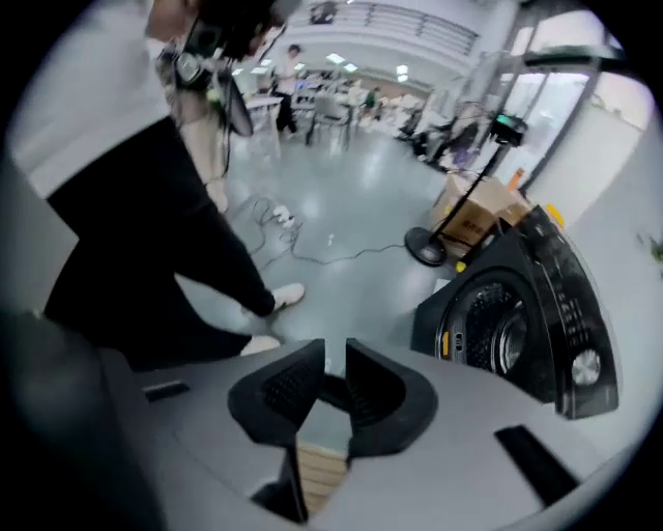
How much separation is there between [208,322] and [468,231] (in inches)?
82.53

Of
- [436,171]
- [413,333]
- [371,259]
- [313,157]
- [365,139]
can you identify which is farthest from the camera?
[365,139]

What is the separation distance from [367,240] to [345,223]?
9.40 inches

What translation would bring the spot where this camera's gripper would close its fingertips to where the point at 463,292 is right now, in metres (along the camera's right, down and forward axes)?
(0.572, 0.080, 0.459)

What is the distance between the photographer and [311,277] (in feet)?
3.241

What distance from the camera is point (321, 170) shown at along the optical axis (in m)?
1.820

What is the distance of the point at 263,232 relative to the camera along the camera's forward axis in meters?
1.150

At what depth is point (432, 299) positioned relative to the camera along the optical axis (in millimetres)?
787

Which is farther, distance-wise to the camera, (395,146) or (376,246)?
(395,146)

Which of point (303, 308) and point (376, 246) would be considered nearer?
point (303, 308)

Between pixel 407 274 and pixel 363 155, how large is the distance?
2279mm

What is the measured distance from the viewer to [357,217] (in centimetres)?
136.8

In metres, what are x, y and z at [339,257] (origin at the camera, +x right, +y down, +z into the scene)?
(0.035, -0.034, 1.100)

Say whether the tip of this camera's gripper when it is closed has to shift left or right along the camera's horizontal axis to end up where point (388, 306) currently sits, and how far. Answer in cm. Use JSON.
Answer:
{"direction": "right", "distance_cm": 34.8}

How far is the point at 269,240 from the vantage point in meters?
1.117

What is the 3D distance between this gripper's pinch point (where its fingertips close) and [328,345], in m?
0.762

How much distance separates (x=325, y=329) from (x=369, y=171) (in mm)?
2052

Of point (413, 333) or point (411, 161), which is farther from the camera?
point (411, 161)

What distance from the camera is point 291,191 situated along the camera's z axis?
58.85 inches

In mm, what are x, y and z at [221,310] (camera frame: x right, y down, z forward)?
(-665, 283, 784)

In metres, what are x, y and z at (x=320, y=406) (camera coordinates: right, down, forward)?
(-0.064, 0.671, 0.579)

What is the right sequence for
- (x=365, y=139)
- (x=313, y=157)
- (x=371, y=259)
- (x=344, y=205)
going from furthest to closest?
(x=365, y=139), (x=313, y=157), (x=344, y=205), (x=371, y=259)

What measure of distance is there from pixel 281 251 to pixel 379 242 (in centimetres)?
76.2

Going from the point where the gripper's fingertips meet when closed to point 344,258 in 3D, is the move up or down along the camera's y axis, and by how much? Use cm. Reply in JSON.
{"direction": "up", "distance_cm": 7.9}

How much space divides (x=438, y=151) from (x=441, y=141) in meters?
0.223

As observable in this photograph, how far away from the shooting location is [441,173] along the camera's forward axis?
2523mm

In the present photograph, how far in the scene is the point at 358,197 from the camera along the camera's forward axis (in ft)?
5.095
